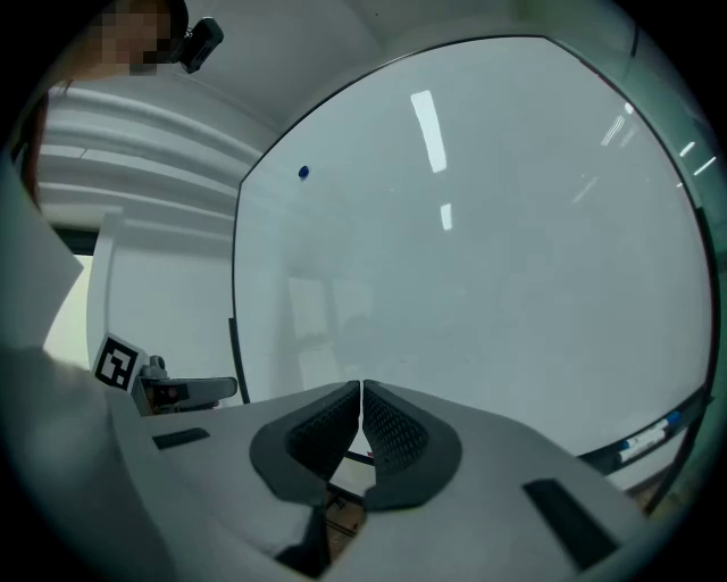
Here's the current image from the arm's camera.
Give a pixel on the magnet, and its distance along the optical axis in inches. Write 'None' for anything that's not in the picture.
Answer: <303, 173>, 13.4 inches
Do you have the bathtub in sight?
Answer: no
